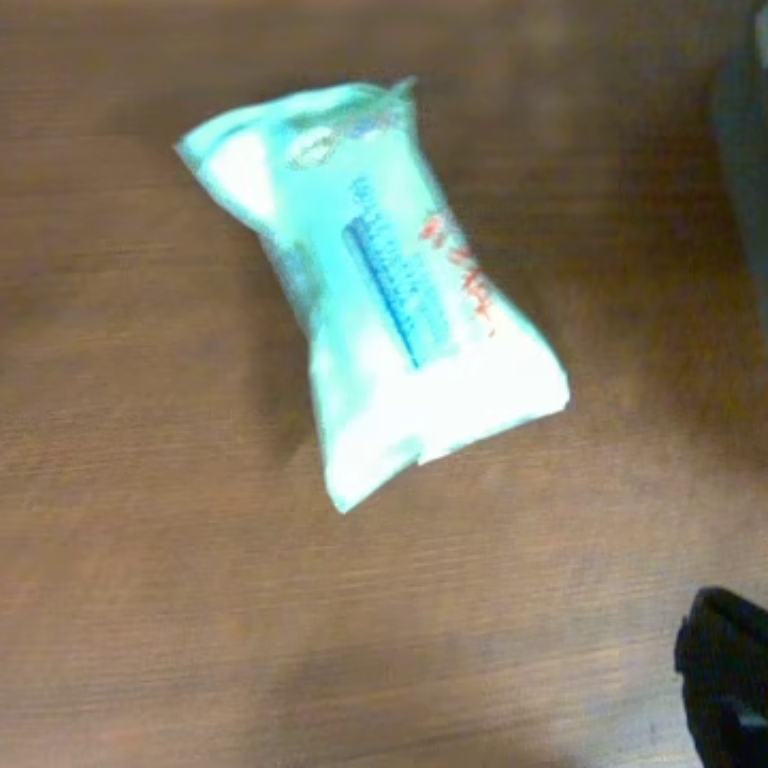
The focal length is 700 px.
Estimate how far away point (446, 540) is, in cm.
23.2
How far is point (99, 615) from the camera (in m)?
0.218
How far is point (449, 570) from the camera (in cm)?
23.0
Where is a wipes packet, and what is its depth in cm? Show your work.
Location: (434, 365)
Opposite edges: (287, 97), (454, 448)
Apparent span = sqrt((454 - 287)^2 + (448 - 97)^2) = 389 px
Actual span ≈ 12.4 cm
Distance from the camera = focal length * actual span / apparent span = 700 * 12.4 / 389 = 22.3 cm
